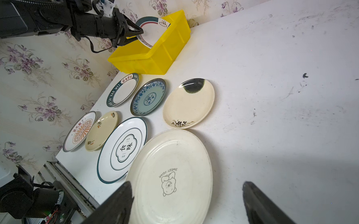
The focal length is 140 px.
In this image, the depth of the bench located at [284, 96] is roughly 248 mm.
The camera is separated from the big cream plate located at [172, 158] by 304 mm.
The camera depth at point [118, 49] is 703 mm.
From the camera's viewpoint, the closer of point [289, 35] and point [88, 4] is point [289, 35].
The distance of point [88, 181] from the big cream plate located at [172, 158] is about 291 mm.
When point [41, 159] and point [59, 223] are compared by camera distance, the farther is point [41, 159].
Point [41, 139] lies at roughly 628 mm from the camera.
